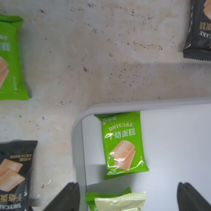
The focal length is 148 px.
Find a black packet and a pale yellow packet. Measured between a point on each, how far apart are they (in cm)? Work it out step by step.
Black packet: pixel (7, 178), depth ~ 15.5 cm
Pale yellow packet: pixel (119, 210), depth ~ 14.7 cm
Gap across the image ~ 12.1 cm
Depth gap = 15.5 - 14.7 = 0.8 cm
Straight-line distance = sqrt(gap across the image**2 + depth gap**2) = sqrt(12.1**2 + 0.8**2) = 12.1 cm
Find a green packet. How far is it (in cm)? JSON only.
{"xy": [123, 144], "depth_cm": 15.0}
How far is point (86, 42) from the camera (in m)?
0.164
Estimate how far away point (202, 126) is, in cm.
18.9
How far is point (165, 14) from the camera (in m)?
0.174
